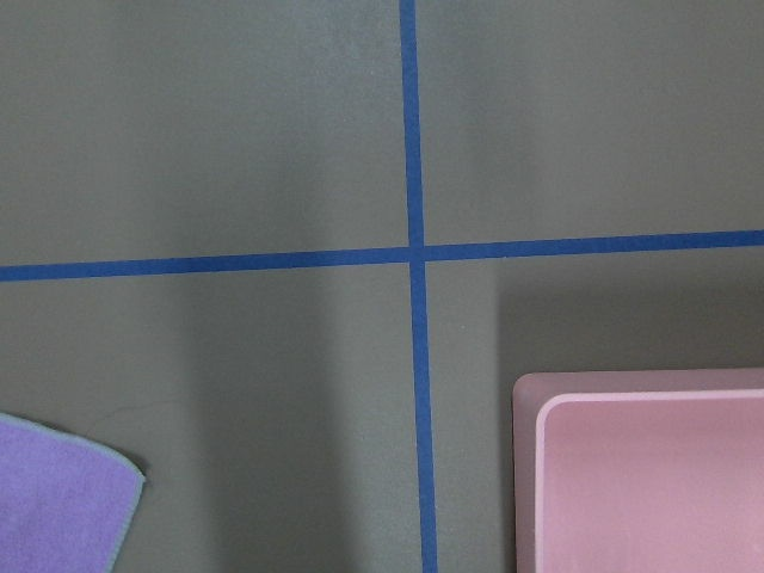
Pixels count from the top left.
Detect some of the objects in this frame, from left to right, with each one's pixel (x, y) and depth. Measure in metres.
1. purple cloth: [68, 503]; 0.368 m
2. pink plastic bin: [651, 472]; 0.353 m

